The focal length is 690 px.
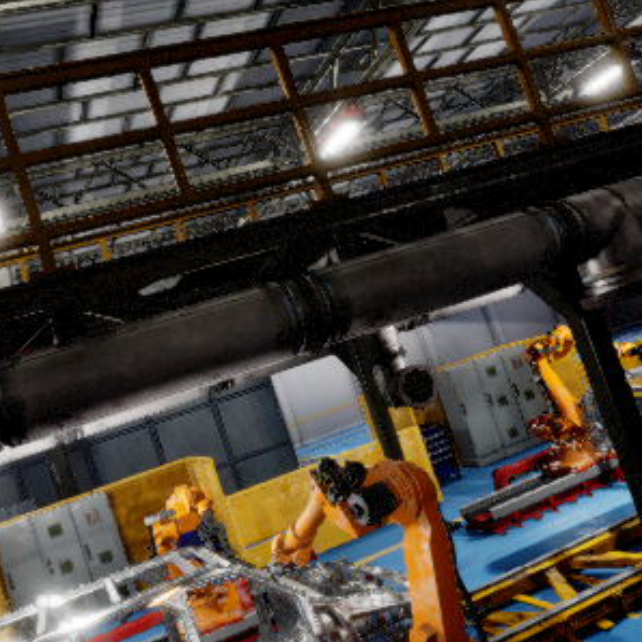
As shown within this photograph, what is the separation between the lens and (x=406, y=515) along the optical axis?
13.7ft

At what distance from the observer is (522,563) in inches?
350

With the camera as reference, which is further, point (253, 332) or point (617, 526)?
point (617, 526)

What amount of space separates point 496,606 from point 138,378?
577 centimetres

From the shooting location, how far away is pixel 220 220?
23.8 m

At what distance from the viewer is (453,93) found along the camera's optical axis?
20.2 m

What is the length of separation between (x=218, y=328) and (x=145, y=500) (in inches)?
404

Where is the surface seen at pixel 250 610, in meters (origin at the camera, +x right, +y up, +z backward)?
(-0.95, -3.80, -8.77)

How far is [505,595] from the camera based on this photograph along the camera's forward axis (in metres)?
7.70

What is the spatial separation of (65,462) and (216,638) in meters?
6.50

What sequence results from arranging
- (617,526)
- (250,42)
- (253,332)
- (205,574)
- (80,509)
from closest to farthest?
(253,332)
(250,42)
(205,574)
(617,526)
(80,509)

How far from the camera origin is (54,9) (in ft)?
31.4

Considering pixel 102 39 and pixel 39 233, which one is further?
pixel 102 39

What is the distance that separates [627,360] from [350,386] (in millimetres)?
18325

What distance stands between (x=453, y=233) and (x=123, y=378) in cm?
239

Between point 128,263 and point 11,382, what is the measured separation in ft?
3.97

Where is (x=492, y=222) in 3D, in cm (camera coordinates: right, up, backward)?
(111, 64, -489)

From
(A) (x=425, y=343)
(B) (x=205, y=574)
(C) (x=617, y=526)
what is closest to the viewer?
(B) (x=205, y=574)

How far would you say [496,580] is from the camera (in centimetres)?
784

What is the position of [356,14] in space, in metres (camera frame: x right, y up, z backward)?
(0.22, 2.26, -5.32)

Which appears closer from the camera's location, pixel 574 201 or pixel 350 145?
pixel 574 201

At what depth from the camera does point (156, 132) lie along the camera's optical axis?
15.0ft

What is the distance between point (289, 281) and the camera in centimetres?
426
